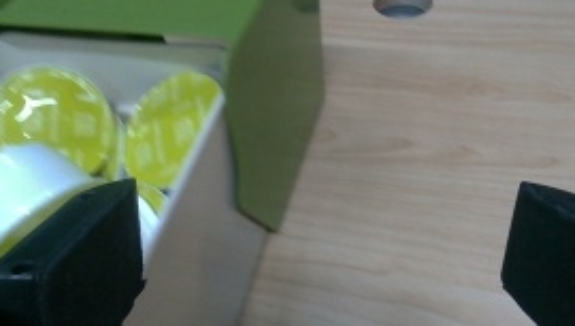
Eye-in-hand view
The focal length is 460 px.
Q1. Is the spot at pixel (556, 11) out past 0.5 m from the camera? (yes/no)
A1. No.

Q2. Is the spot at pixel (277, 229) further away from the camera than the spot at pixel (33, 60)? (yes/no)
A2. Yes.

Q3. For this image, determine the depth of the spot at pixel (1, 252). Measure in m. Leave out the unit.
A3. 0.150

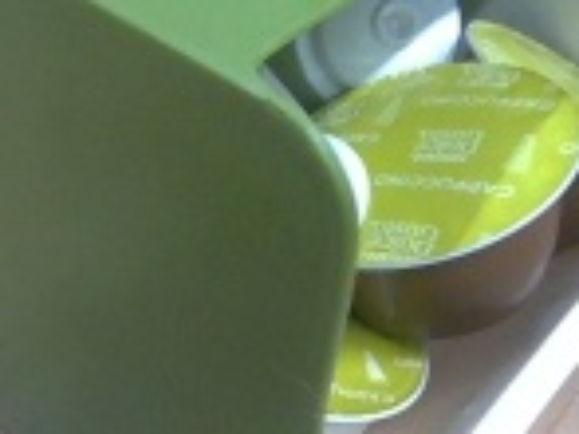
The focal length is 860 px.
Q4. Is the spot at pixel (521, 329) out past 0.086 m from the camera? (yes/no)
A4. Yes.

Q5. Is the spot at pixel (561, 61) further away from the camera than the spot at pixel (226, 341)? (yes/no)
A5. Yes.

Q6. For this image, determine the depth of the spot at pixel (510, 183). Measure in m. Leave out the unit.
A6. 0.142

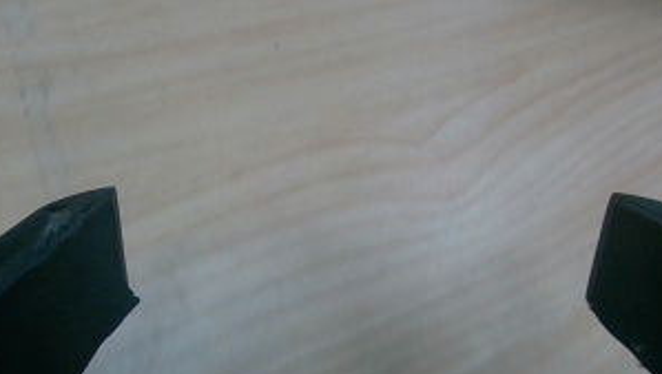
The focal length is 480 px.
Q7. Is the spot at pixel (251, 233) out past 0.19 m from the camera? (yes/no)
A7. No.

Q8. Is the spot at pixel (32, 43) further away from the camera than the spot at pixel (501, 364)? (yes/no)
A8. Yes.

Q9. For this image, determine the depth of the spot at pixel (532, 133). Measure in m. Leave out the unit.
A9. 0.181

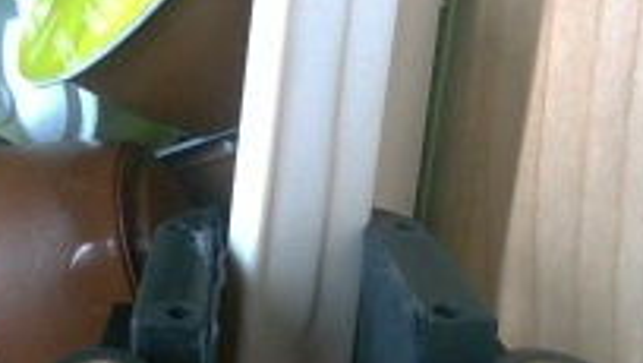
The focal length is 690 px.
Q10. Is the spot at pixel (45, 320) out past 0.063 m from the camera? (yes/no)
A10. Yes.

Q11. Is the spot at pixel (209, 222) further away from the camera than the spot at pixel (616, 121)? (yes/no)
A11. No.

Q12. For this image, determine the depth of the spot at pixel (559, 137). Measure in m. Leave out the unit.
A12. 0.129

